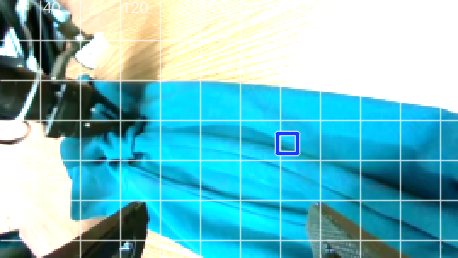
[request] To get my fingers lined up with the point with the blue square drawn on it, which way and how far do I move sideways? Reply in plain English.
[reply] Close to 0.056 meters right.
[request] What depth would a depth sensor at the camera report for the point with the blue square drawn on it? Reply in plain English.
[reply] I'd say 0.220 meters.
